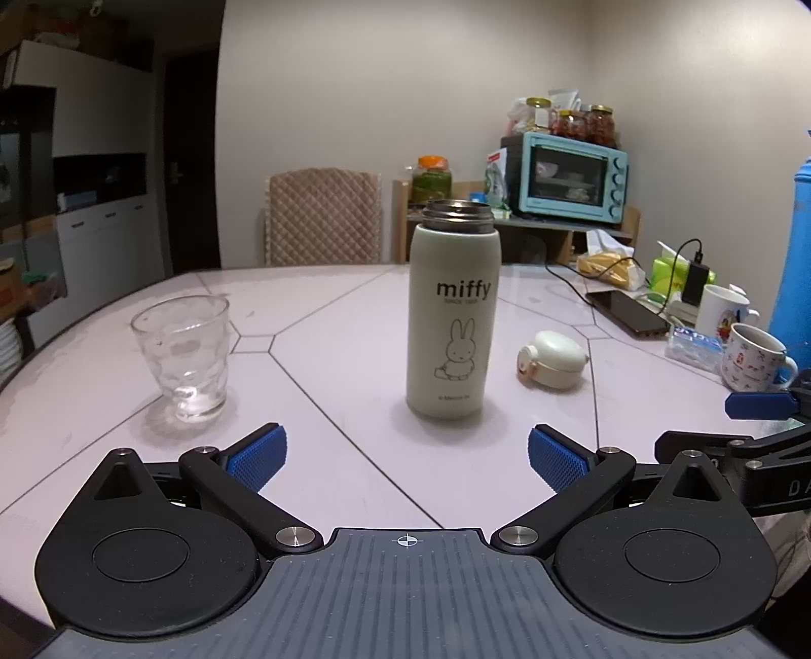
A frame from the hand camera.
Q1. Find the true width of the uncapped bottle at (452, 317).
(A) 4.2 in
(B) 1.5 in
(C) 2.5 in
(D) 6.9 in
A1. (C)

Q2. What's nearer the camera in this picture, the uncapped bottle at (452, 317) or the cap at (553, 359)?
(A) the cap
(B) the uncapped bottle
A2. (B)

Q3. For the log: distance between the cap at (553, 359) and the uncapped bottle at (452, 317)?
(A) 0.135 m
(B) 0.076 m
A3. (A)

